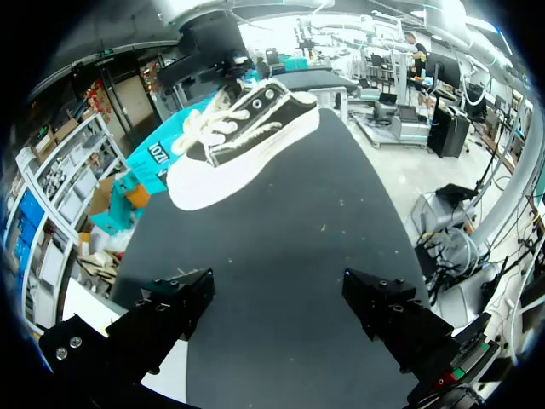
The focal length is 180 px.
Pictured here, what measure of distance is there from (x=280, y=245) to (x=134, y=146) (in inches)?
111.58

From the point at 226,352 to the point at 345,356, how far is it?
0.17m

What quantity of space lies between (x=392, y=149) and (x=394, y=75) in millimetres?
936

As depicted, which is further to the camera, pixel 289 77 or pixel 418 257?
pixel 289 77

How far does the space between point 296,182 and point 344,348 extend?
0.33 meters

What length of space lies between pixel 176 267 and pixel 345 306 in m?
0.31

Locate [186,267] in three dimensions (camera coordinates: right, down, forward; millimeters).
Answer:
(-176, 114, 306)

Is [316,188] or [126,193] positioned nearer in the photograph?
[316,188]

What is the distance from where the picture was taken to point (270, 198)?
1.250 feet

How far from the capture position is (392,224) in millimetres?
280

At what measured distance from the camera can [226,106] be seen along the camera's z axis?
17.9 cm

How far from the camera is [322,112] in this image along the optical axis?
66.3 centimetres

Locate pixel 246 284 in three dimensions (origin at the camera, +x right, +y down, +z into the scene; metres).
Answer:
(-0.049, 0.120, 0.268)

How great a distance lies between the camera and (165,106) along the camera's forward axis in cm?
267.6

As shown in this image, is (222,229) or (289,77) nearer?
(222,229)

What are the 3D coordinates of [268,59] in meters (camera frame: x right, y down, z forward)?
(-0.189, -3.300, 2.949)

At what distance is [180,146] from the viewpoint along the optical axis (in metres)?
0.19

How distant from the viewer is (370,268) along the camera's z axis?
0.24 m

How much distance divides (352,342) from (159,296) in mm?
239

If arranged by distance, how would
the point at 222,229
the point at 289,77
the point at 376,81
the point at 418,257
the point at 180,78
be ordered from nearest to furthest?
the point at 180,78
the point at 222,229
the point at 418,257
the point at 289,77
the point at 376,81

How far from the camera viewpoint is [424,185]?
1181 millimetres

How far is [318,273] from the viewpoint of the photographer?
258 millimetres

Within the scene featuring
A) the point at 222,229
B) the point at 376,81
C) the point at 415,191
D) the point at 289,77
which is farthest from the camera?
the point at 376,81
